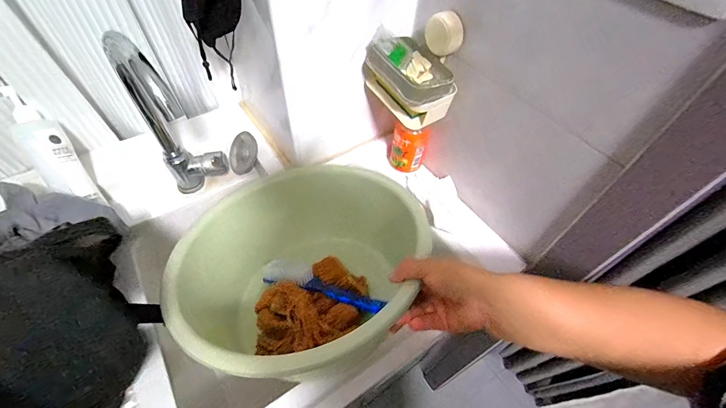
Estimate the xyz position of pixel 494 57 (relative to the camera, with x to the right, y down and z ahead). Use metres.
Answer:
(0.180, -0.201, 0.456)

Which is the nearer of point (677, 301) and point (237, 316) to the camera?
point (677, 301)

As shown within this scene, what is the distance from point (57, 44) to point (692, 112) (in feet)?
2.889

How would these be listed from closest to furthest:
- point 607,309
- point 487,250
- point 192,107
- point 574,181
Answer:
point 607,309, point 574,181, point 487,250, point 192,107

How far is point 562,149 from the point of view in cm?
42.3

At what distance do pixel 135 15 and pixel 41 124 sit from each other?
0.239 metres

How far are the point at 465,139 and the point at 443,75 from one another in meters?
0.114

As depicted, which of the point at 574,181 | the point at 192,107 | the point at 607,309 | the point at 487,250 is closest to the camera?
the point at 607,309

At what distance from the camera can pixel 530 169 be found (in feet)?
1.590

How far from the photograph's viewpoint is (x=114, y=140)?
64.5 cm

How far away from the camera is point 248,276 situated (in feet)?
1.800

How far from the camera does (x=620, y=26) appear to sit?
0.331 metres

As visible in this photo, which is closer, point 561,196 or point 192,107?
point 561,196

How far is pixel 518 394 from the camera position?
118.9cm

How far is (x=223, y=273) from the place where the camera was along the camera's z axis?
51.1 centimetres

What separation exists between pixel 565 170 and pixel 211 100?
2.209 feet

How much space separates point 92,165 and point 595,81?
0.815 metres

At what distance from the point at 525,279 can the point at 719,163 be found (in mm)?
278

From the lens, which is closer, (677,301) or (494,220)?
(677,301)

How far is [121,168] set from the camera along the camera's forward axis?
0.636 meters

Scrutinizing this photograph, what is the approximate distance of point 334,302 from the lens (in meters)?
0.489

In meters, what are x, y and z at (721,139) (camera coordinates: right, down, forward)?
(0.378, -0.068, 0.350)

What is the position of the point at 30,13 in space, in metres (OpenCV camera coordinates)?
(-0.504, -0.288, 0.503)
